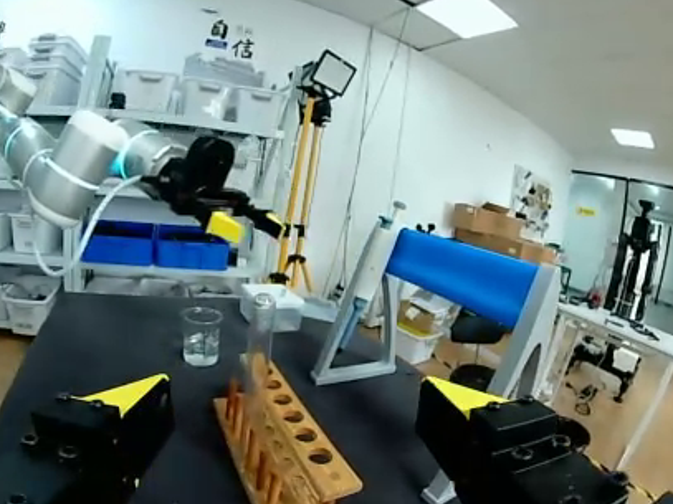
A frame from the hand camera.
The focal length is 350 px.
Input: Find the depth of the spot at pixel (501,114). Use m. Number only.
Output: 3.74
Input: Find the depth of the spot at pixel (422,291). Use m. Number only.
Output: 3.48
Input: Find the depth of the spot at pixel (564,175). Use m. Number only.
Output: 4.86
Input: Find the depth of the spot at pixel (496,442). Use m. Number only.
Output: 0.07
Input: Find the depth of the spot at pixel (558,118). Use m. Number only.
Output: 3.64
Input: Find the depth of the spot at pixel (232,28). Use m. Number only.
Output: 2.11
